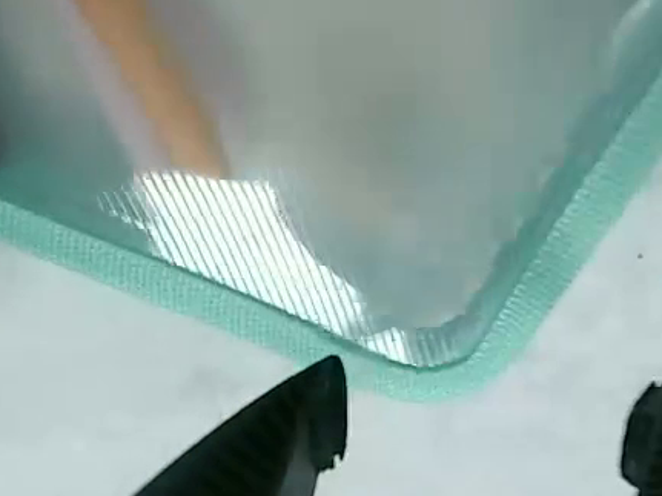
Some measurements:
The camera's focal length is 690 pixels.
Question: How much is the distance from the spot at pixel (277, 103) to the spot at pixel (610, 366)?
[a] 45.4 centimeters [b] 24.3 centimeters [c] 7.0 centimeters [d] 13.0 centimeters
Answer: [d] 13.0 centimeters

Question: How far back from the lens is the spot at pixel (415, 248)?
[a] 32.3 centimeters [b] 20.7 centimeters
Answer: [b] 20.7 centimeters

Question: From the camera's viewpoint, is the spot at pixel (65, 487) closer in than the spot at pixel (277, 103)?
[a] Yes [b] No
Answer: [b] No

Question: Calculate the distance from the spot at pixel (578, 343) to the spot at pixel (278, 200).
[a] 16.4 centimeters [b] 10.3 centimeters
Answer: [b] 10.3 centimeters

